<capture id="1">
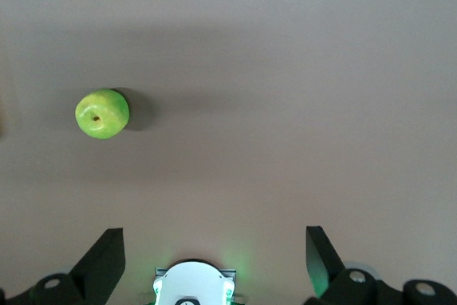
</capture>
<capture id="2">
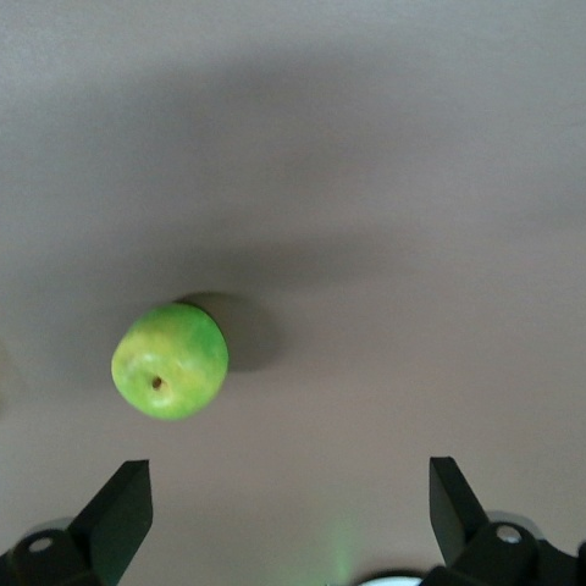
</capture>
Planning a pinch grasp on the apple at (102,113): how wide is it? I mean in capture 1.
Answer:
86 mm
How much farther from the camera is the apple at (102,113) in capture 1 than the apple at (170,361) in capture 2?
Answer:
164 mm
